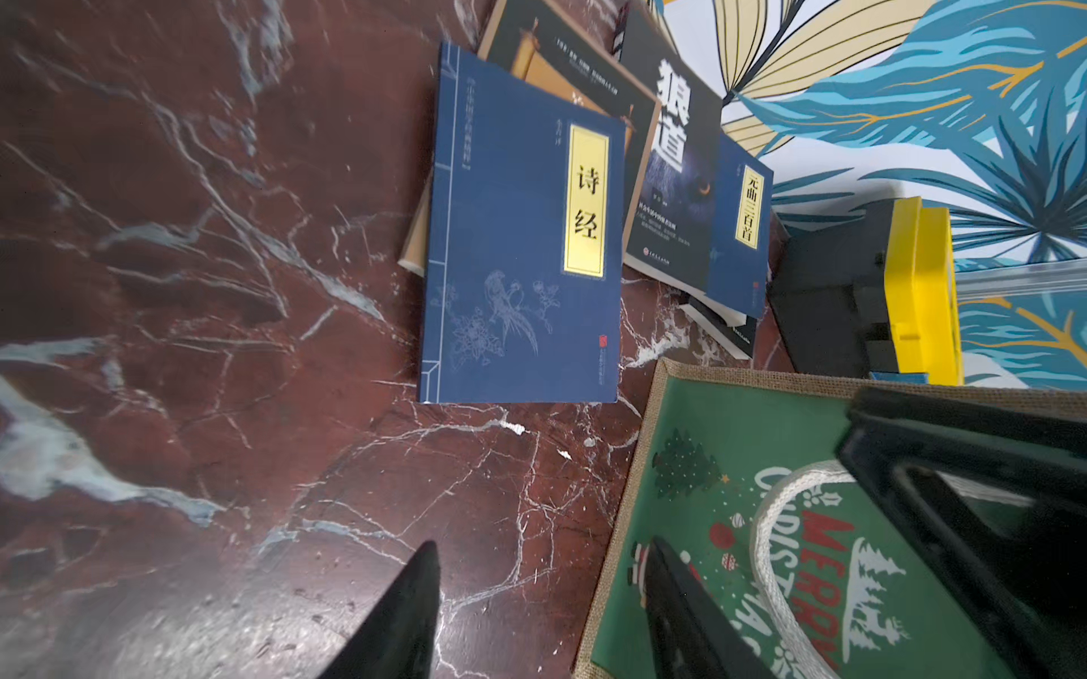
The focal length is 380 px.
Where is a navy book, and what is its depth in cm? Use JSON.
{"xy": [526, 201], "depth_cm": 23.5}
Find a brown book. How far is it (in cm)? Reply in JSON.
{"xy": [534, 41], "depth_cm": 25.9}
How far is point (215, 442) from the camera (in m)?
0.16
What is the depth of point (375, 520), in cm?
19.8
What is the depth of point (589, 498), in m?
0.30
